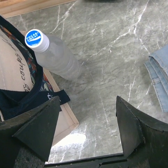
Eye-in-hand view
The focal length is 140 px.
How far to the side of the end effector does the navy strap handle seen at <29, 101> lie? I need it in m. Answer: left 0.082m
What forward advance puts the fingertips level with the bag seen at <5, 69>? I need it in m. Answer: 0.047m
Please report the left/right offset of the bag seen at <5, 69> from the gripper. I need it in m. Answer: left 0.109m
